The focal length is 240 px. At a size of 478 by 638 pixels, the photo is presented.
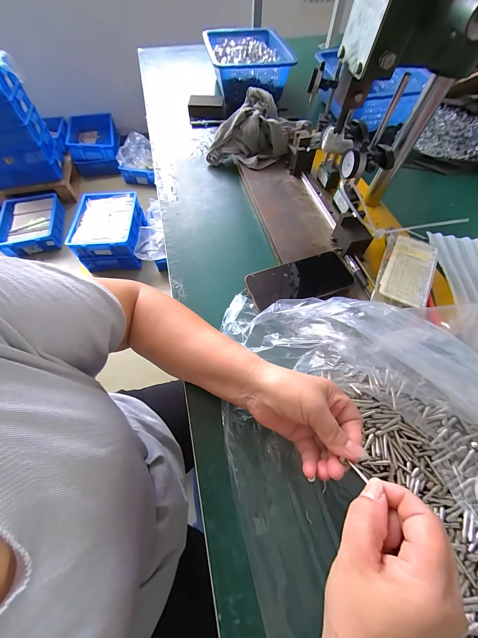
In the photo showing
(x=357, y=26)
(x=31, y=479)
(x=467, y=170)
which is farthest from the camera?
(x=467, y=170)

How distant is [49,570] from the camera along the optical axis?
15.5 centimetres

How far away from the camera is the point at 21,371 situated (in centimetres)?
18.5

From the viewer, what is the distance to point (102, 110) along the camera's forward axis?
2.003 metres

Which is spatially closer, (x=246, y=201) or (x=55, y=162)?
(x=246, y=201)

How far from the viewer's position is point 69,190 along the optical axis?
5.553 ft

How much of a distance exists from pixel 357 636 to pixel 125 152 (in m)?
2.353

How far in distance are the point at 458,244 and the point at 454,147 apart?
326mm

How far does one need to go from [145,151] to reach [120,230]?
82.7cm

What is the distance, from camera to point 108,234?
53.52 inches

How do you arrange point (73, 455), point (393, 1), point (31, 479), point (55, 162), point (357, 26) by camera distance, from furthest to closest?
point (55, 162) > point (357, 26) > point (393, 1) > point (73, 455) > point (31, 479)

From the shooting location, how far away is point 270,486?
0.884 ft

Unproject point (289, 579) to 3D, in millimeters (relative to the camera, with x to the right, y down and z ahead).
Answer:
(48, 248, 231)

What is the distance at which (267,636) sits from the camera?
8.32 inches

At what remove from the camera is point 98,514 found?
0.639ft

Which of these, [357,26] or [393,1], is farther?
[357,26]

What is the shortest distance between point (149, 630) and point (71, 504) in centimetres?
32.1

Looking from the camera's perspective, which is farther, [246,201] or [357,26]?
[246,201]

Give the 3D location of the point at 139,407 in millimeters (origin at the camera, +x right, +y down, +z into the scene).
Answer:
(-188, 168, 458)

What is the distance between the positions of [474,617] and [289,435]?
0.695ft

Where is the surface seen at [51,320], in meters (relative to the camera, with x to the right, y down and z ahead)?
(-0.166, 0.001, 0.215)

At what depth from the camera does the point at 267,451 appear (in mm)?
288

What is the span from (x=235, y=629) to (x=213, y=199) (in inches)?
24.54
